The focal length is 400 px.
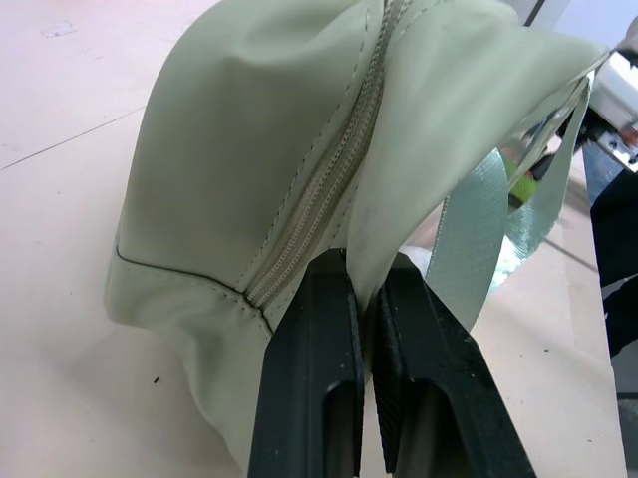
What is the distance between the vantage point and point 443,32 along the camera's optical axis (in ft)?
0.260

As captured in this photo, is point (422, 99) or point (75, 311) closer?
point (422, 99)

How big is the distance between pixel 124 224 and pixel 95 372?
86 mm

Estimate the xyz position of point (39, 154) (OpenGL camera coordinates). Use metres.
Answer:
(-0.178, 0.052, -0.246)

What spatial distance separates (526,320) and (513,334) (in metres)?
0.021

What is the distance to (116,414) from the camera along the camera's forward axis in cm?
15.4

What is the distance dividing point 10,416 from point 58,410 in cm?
1.6

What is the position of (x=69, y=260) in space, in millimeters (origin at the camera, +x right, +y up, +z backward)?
(-129, -12, -200)

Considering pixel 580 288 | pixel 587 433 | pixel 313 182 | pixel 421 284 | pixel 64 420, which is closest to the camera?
pixel 421 284

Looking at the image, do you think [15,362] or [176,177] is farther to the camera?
[15,362]

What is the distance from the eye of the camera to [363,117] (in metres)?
0.087

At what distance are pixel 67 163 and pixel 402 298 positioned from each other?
0.257 meters

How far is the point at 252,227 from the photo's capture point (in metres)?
0.107

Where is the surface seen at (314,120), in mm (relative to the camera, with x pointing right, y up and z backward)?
(-2, 27, -90)

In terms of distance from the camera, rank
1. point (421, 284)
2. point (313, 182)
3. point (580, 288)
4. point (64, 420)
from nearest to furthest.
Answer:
point (421, 284)
point (313, 182)
point (64, 420)
point (580, 288)

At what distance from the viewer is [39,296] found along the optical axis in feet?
0.597

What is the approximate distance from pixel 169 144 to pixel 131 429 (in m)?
0.117

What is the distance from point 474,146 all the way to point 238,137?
5.3 cm

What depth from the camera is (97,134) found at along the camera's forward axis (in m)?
0.274

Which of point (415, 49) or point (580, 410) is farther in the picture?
point (580, 410)

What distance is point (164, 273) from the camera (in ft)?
0.402

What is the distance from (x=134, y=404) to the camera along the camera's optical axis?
157mm

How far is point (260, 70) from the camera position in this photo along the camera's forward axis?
8.7cm
